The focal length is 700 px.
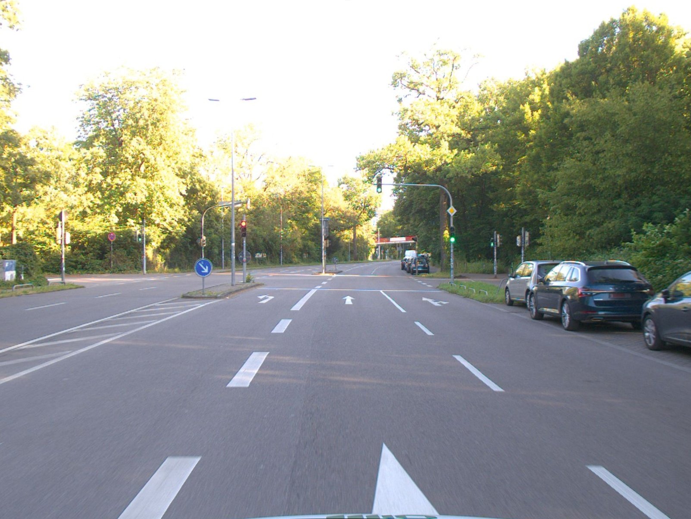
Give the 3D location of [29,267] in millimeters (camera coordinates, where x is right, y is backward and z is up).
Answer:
(-16802, -37082, -393)

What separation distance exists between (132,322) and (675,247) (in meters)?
16.1

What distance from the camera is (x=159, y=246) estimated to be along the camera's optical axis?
5863cm

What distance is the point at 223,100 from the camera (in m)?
33.5

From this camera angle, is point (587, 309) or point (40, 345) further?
point (587, 309)

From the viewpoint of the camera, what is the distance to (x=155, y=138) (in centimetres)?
5256

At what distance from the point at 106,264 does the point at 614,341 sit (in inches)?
1807

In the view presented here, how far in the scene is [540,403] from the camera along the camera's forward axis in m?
7.55

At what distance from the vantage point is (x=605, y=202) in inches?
1216

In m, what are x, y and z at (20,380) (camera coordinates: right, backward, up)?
(-4.00, -8.61, -1.42)

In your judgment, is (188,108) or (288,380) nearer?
(288,380)

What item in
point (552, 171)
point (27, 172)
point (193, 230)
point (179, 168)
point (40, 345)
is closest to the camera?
point (40, 345)

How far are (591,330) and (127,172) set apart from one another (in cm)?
4465

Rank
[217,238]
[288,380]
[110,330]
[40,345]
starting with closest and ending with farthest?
[288,380] < [40,345] < [110,330] < [217,238]

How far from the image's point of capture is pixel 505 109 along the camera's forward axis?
68528 mm

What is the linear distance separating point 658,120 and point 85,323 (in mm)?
24711

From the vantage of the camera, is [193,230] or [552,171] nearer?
[552,171]

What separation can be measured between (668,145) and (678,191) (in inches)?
90.7

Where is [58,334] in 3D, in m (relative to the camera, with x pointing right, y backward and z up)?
(-5.57, -13.50, -1.38)

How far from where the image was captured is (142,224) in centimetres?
6090

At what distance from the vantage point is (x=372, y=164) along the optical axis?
192 ft

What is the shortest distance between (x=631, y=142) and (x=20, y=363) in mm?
27357

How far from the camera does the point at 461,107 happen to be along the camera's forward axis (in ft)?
190
